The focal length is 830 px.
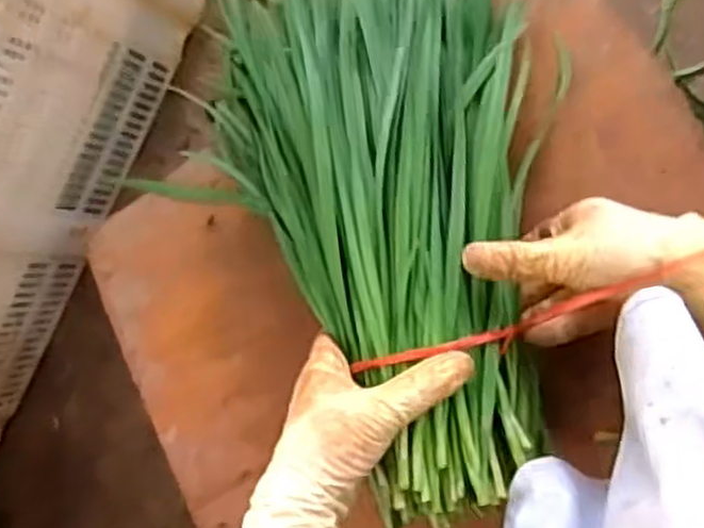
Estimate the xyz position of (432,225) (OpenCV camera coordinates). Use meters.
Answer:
(0.047, -0.022, 0.468)

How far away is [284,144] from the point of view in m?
0.523

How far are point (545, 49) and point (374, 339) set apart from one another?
0.715 feet

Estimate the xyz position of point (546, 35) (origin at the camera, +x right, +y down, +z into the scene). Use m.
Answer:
(0.124, -0.145, 0.523)

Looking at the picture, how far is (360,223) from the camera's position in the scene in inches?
18.82

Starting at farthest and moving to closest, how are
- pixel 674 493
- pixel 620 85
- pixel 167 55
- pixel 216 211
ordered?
1. pixel 167 55
2. pixel 216 211
3. pixel 620 85
4. pixel 674 493

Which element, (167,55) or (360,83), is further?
(167,55)

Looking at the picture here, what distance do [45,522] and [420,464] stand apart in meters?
0.617

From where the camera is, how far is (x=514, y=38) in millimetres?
504

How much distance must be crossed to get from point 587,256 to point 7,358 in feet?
2.137

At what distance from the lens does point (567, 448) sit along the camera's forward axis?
485 millimetres

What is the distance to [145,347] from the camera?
61.2 cm

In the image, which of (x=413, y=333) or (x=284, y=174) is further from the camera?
(x=284, y=174)

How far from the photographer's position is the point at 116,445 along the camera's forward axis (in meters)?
0.898

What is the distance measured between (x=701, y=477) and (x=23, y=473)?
801mm

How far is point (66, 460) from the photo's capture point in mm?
907

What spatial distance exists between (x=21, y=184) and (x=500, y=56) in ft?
1.505

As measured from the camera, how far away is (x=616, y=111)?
0.504 meters

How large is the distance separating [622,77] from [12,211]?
537mm

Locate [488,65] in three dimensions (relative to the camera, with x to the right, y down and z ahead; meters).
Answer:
(0.083, -0.120, 0.501)

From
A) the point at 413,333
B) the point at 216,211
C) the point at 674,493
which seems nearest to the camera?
the point at 674,493

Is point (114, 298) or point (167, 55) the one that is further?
point (167, 55)

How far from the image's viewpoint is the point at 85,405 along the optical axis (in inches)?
35.36
